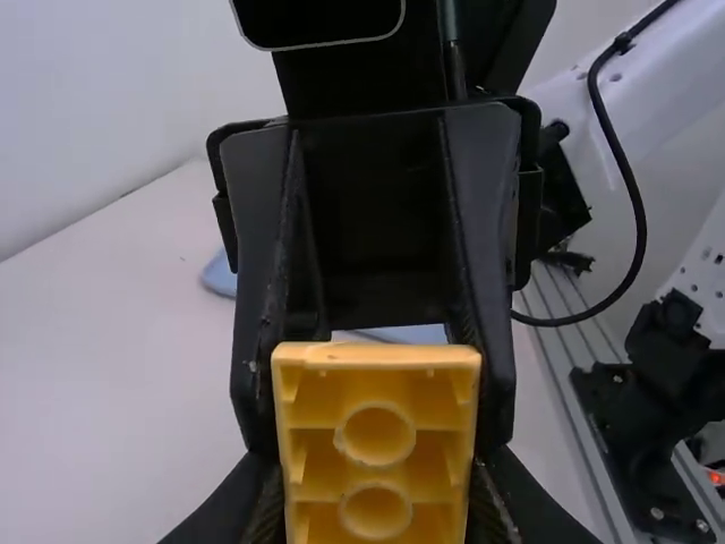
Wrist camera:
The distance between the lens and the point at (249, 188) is 100 millimetres.
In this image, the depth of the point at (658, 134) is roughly 236 millimetres.
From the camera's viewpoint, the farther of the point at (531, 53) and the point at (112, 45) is the point at (112, 45).
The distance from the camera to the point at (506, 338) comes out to 70 millimetres.
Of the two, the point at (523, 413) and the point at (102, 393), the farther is the point at (523, 413).
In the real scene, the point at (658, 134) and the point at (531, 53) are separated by 91 millimetres, point to point.
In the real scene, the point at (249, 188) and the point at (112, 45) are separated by 664 millimetres, point to point.
